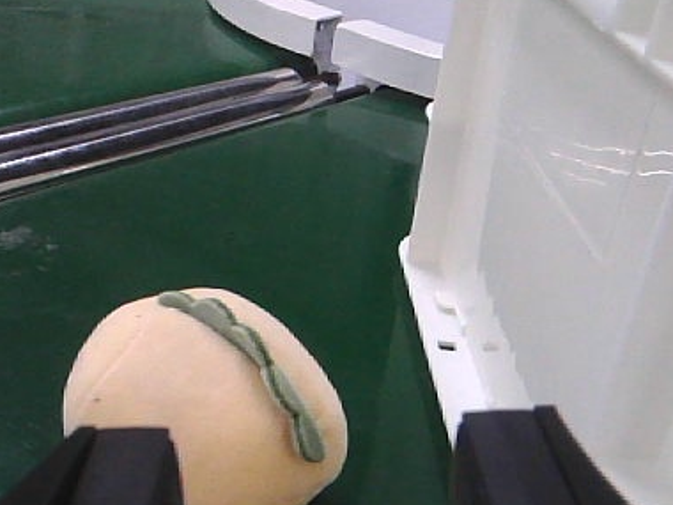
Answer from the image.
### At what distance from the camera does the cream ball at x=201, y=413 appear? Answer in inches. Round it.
11 inches

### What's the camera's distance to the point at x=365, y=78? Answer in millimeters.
699 millimeters

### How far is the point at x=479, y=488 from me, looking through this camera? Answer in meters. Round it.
0.10 meters

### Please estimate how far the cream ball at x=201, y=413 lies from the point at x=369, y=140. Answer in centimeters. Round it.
35 centimeters

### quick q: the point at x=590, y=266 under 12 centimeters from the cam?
no

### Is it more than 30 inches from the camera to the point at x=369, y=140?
no

